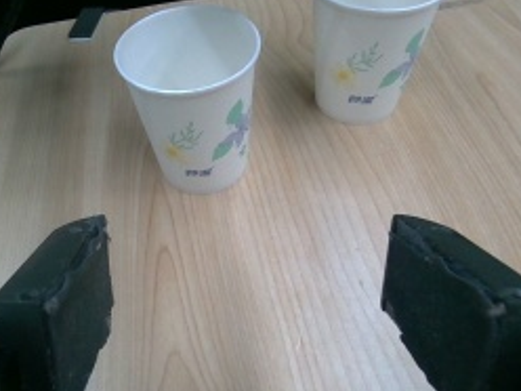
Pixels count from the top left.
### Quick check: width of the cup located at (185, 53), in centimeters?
5.8

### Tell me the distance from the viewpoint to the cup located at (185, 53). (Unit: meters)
0.247

